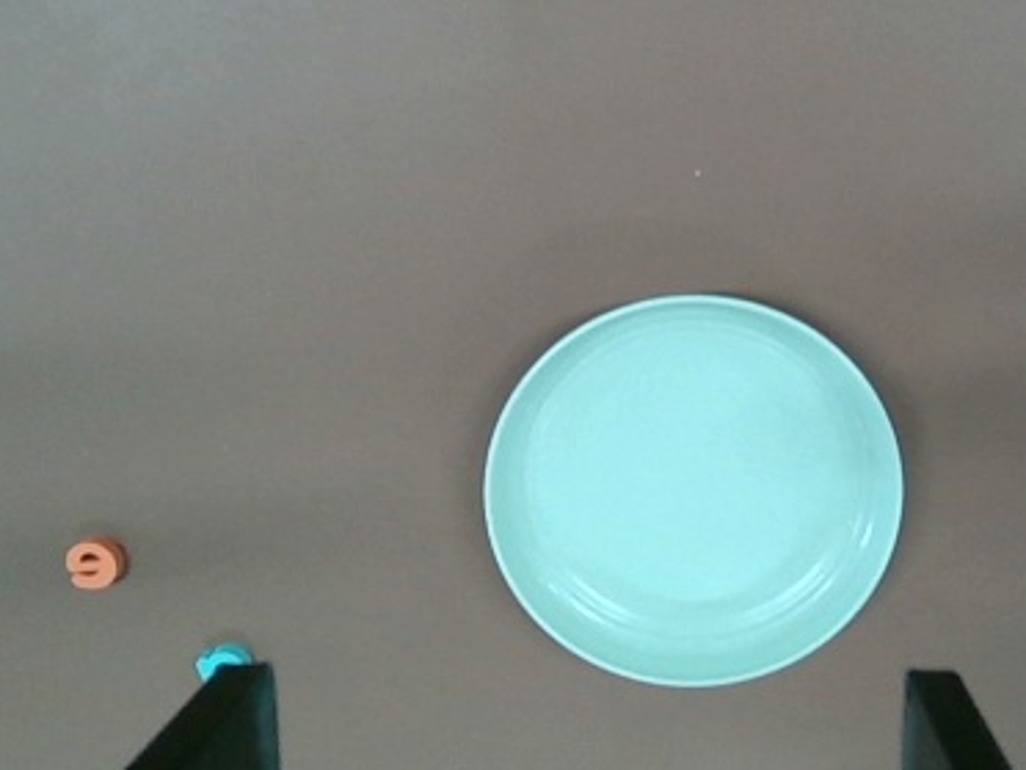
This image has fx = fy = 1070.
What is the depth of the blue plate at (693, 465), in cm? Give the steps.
Physical size ≈ 19.7 cm
Edge pixels: (486, 491), (900, 491)
Apparent size = 900 − 486 = 414 px
Depth = focal length × physical size / apparent size = 1070 × 19.7 / 414 = 50.9 cm
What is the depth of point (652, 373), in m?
0.51
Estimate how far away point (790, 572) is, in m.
0.54
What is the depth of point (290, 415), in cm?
52.4
